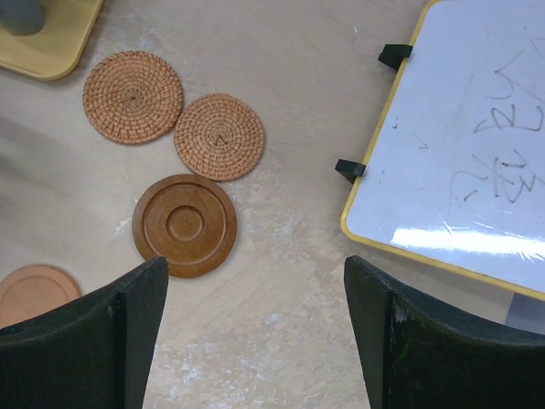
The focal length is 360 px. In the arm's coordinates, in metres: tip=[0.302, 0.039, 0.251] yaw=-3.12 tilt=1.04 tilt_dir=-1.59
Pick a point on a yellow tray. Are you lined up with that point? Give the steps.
Yellow tray: pixel (46, 55)
Going straight down, the gripper lands at: (240, 270)
Gap right in the picture ≈ -0.217 m
Gap up in the picture ≈ 0.235 m
Picture right, in the arm's axes = (cos(yaw), sin(yaw)) = (cos(-3.12), sin(-3.12)) = (-1.000, -0.022)
Picture up, in the arm's axes = (-sin(yaw), cos(yaw)) = (0.022, -1.000)
Move = gap right × picture right + gap up × picture up = -0.217 × (-1.000, -0.022) + 0.235 × (0.022, -1.000) = (0.222, -0.230) m
New position = tip + move = (0.302, 0.039) + (0.222, -0.230) = (0.524, -0.191) m
Length of the move = √(0.222² + (-0.230)²) = 0.320 m
Lined up (within 0.02 m)? 0.320 ≥ 0.02, so no
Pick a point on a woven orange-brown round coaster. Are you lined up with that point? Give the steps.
Woven orange-brown round coaster: pixel (133, 93)
Going straight down, the gripper lands at: (240, 270)
Gap right in the picture ≈ -0.119 m
Gap up in the picture ≈ 0.193 m
Picture right, in the arm's axes = (cos(yaw), sin(yaw)) = (cos(-3.12), sin(-3.12)) = (-1.000, -0.022)
Picture up, in the arm's axes = (-sin(yaw), cos(yaw)) = (0.022, -1.000)
Move = gap right × picture right + gap up × picture up = -0.119 × (-1.000, -0.022) + 0.193 × (0.022, -1.000) = (0.123, -0.190) m
New position = tip + move = (0.302, 0.039) + (0.123, -0.190) = (0.425, -0.151) m
Length of the move = √(0.123² + (-0.190)²) = 0.226 m
Lined up (within 0.02 m)? 0.226 ≥ 0.02, so no
